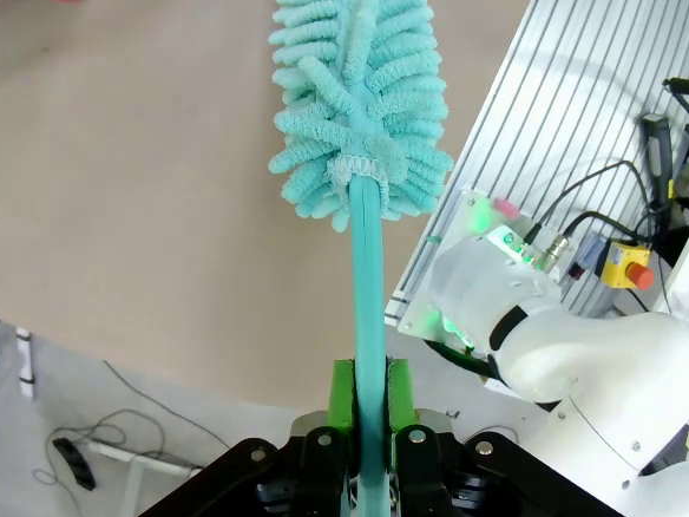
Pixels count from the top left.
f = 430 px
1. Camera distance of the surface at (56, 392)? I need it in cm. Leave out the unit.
148
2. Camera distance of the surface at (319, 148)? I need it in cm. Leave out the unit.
13
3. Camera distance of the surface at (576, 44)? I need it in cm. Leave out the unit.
51
